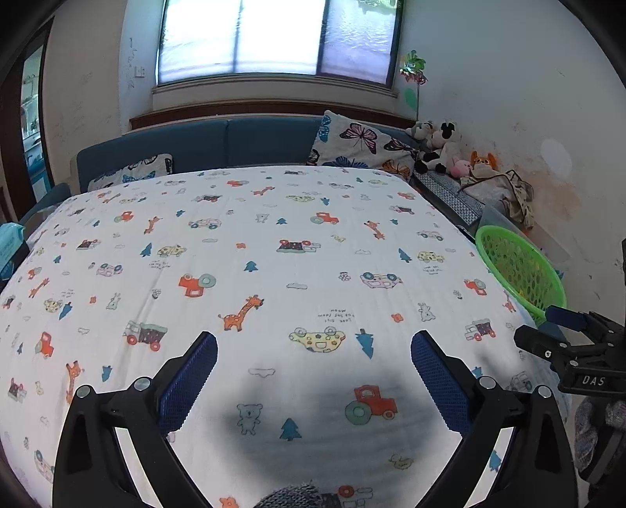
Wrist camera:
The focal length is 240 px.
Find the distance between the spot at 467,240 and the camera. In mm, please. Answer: approximately 386 mm
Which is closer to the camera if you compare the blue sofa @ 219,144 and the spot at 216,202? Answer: the spot at 216,202
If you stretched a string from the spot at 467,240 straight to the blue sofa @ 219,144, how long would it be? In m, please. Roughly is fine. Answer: approximately 1.22 m
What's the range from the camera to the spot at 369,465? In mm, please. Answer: approximately 130 mm
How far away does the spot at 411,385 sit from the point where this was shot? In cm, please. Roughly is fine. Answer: approximately 18 cm
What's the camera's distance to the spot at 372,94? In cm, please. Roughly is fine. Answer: approximately 164 cm
